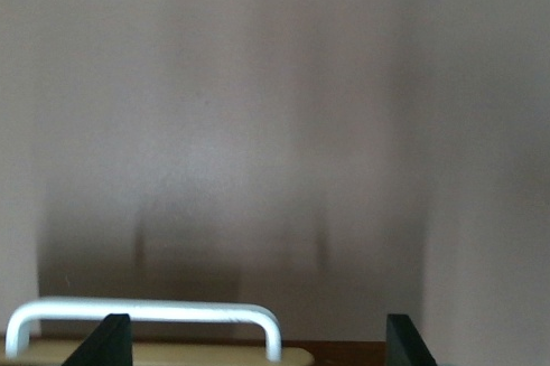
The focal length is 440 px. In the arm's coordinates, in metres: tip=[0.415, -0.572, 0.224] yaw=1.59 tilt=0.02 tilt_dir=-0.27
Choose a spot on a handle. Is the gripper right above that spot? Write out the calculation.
Handle: at (142, 316)
Spot straight below the gripper: (277, 202)
Error right in the image ≈ -0.081 m
Error up in the image ≈ -0.043 m
Image right, in the arm's axes = (cos(yaw), sin(yaw)) = (cos(1.59), sin(1.59)) = (-0.019, 1.000)
Image up, in the arm's axes = (-sin(yaw), cos(yaw)) = (-1.000, -0.019)
Move = error right × image right + error up × image up = -0.081 × (-0.019, 1.000) + (-0.043) × (-1.000, -0.019) = (0.045, -0.080) m
Goal = tip + move = (0.415, -0.572) + (0.045, -0.080) = (0.460, -0.652) m
Distance to move = √(0.045² + (-0.080)²) = 0.092 m
Lined up (within 0.02 m)? 0.092 ≥ 0.02, so no
